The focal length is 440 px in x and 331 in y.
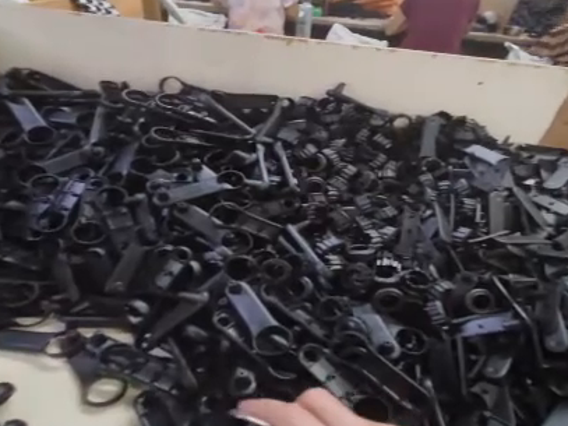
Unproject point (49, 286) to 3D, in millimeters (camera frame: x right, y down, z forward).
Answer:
(-225, 94, 453)

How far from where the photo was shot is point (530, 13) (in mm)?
2587

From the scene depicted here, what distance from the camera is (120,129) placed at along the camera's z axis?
523 millimetres

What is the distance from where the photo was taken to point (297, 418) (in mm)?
259

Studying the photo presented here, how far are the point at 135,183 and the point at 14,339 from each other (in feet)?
0.755

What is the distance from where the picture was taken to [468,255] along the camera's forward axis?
0.439 meters

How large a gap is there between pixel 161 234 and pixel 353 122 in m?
0.289

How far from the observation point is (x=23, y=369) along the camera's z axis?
16.04 inches

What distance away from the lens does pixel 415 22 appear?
82.64 inches

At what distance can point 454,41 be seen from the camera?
2.050m

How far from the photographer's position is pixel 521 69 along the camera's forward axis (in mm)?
499

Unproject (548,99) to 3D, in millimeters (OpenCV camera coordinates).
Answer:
(332, -189, 520)

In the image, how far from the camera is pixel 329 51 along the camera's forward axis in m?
0.513

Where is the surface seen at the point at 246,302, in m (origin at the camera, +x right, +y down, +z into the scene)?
(-0.031, 0.104, 0.394)
